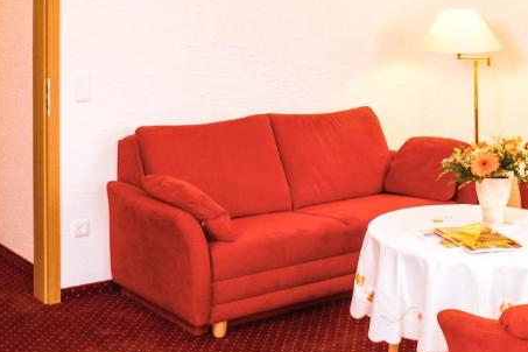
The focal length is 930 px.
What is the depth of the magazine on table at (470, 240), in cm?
364.7
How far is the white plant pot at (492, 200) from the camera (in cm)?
386.3
